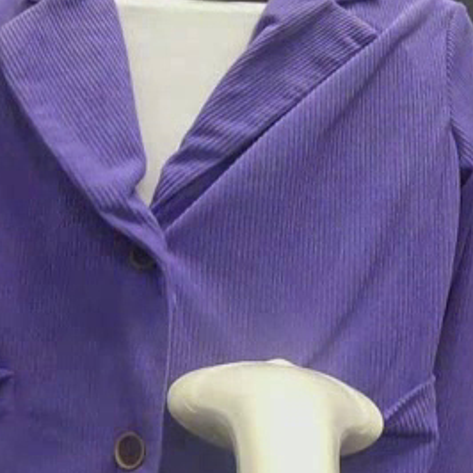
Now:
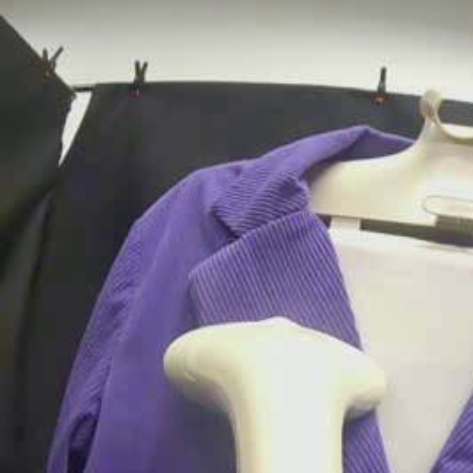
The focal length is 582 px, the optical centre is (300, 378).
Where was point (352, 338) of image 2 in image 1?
[120, 63]
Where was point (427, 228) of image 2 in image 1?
out of view
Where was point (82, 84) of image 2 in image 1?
out of view
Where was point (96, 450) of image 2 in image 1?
out of view
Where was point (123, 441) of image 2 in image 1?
out of view
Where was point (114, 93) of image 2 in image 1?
out of view
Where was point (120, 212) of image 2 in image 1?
out of view
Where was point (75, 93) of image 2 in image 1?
out of view
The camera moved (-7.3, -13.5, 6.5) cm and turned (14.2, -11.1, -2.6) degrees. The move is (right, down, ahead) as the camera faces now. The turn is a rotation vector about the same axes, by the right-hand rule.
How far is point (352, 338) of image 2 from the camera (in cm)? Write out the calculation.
Same point in image 1: (120, 63)
Lens distortion: too large to triangulate
Depth ≈ 33.3 cm
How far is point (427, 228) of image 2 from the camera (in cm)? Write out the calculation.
Same point in image 1: out of view, so can't triangulate
Depth ≈ 37.1 cm
